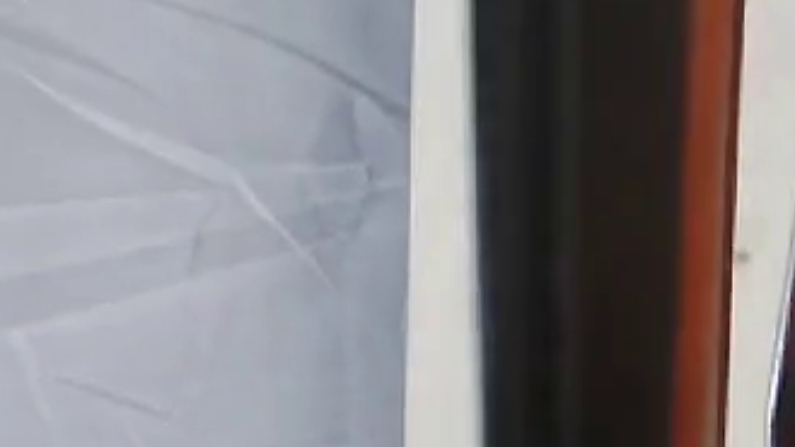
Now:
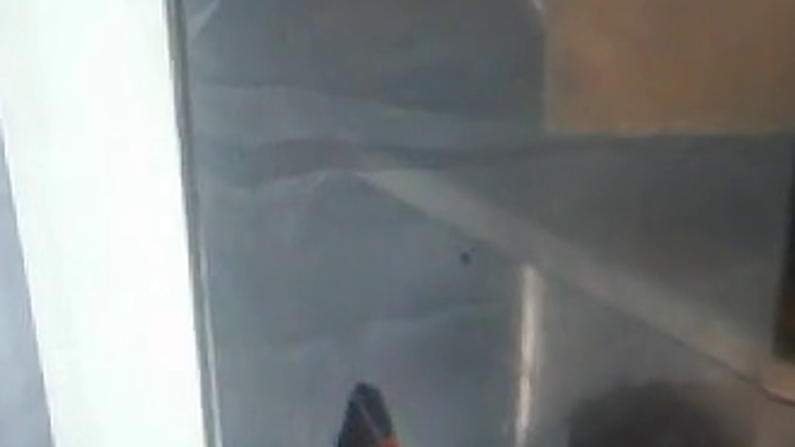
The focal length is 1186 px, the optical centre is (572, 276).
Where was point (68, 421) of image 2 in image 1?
out of view
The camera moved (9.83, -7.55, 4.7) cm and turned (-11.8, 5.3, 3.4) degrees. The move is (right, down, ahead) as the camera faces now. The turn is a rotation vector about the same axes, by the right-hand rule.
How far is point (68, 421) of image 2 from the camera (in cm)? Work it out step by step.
Match in image 1: out of view, so can't triangulate
Depth ≈ 51.3 cm
